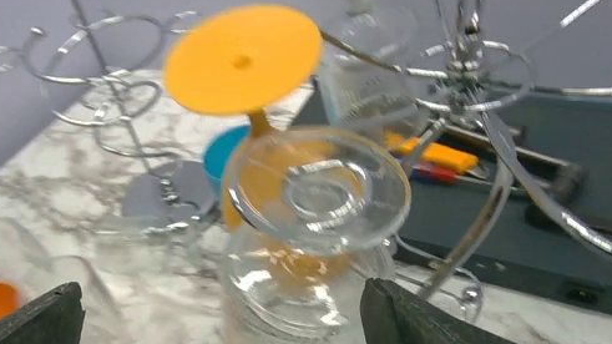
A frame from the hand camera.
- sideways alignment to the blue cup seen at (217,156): 19 millimetres left
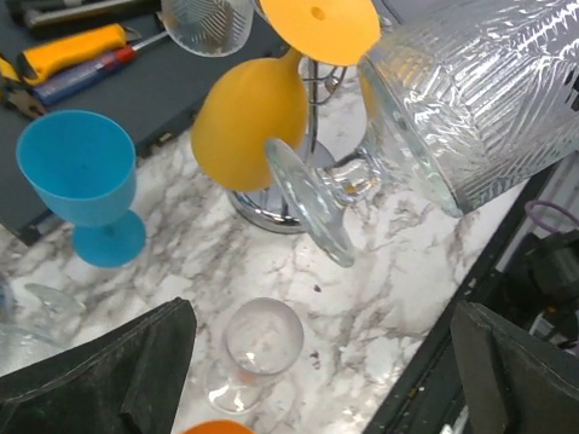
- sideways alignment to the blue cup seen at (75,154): 233 millimetres left
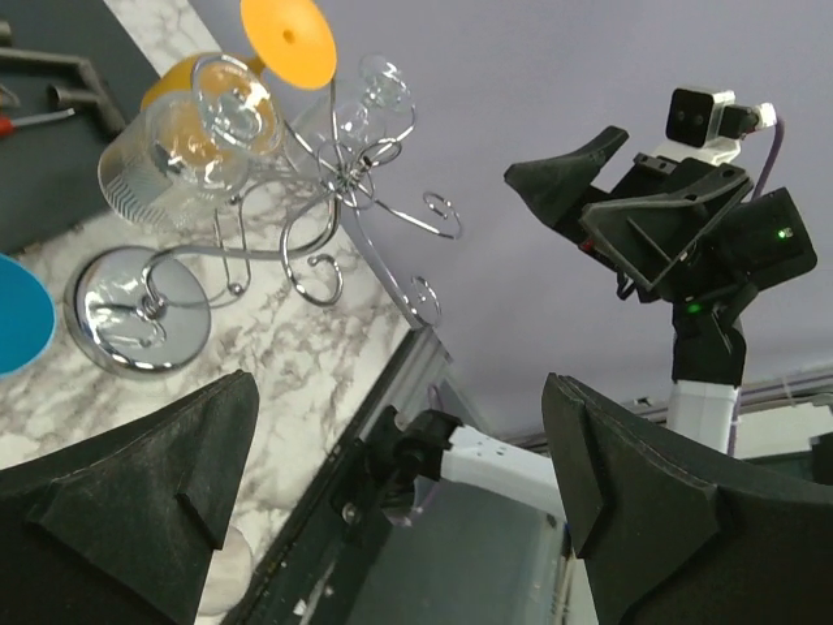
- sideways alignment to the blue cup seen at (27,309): 258 millimetres left
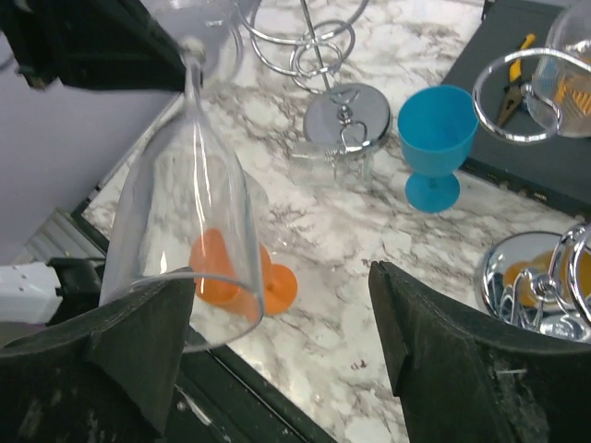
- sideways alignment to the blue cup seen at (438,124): 175 millimetres right
